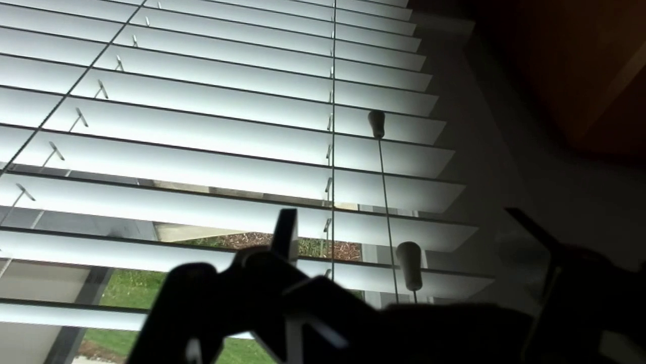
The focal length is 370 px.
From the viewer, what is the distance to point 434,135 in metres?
0.393

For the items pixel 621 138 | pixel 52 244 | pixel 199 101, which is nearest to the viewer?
pixel 52 244

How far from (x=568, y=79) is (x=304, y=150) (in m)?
0.475

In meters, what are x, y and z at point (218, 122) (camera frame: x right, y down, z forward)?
(-0.094, -0.053, 0.323)

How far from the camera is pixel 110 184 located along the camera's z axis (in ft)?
0.857

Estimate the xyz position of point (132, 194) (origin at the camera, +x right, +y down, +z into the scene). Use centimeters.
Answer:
(-13.8, 0.8, 26.4)

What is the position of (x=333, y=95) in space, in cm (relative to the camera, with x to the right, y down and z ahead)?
(0.8, -9.3, 39.4)

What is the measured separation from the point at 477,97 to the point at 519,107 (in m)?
0.102

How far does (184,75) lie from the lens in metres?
0.391

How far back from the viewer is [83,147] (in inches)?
11.41

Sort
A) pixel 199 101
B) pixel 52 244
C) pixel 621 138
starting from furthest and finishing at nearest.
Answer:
pixel 621 138
pixel 199 101
pixel 52 244

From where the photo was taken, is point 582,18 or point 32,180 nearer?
point 32,180

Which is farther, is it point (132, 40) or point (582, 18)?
point (582, 18)

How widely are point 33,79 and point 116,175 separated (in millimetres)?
129

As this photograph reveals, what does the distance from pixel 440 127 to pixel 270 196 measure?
0.642 feet

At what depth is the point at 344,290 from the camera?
93mm

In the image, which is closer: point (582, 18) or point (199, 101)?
point (199, 101)

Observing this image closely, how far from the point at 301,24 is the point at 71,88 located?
10.57 inches

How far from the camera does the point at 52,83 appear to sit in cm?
33.8

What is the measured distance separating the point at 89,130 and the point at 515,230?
341mm

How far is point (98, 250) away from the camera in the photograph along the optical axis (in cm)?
23.7

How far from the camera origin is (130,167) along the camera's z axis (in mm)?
296

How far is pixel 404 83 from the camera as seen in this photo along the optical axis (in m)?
0.440
